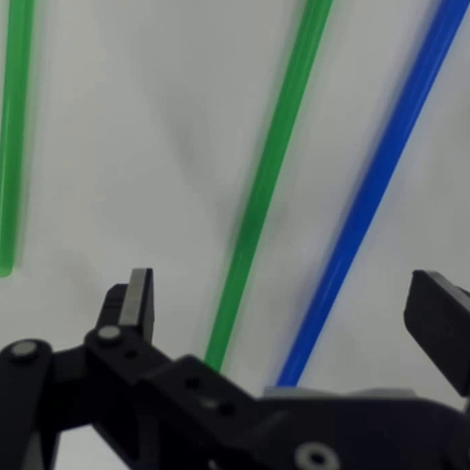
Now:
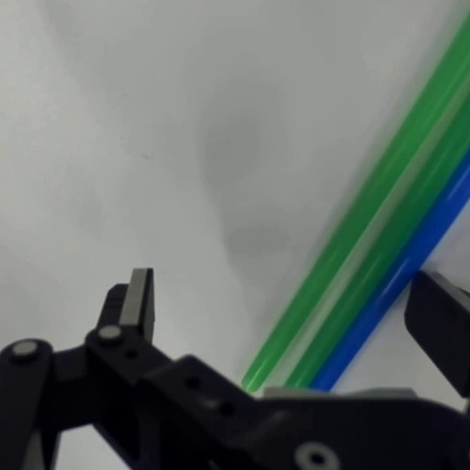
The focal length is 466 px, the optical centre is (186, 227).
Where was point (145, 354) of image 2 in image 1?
on the gripper
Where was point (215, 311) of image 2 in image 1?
out of view
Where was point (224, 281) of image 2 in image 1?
out of view
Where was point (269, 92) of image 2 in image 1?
out of view
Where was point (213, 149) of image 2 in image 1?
out of view
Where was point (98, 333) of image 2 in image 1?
on the gripper
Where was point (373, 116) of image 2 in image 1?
out of view
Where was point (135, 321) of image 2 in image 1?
on the gripper
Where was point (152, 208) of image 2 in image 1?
out of view
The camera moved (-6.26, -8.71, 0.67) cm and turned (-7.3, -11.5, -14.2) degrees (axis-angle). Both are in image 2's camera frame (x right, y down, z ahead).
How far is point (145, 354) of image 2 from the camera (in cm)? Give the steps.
In image 1: it moves with the camera, so can't triangulate
Depth by eye ≈ 10.5 cm
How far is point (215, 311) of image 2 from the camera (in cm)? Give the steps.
In image 1: out of view, so can't triangulate
Depth by eye ≈ 18.7 cm
